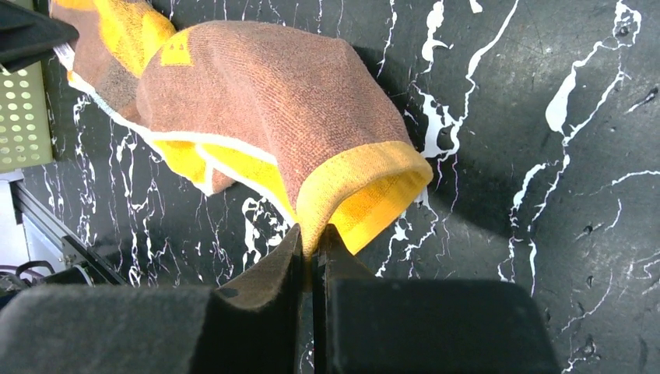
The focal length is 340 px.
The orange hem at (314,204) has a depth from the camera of 128 millimetres.
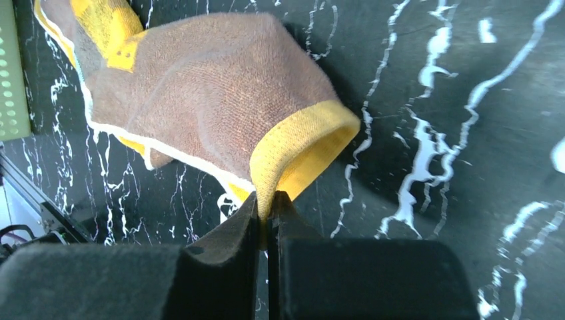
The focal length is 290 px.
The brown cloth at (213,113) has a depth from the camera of 163 millimetres.
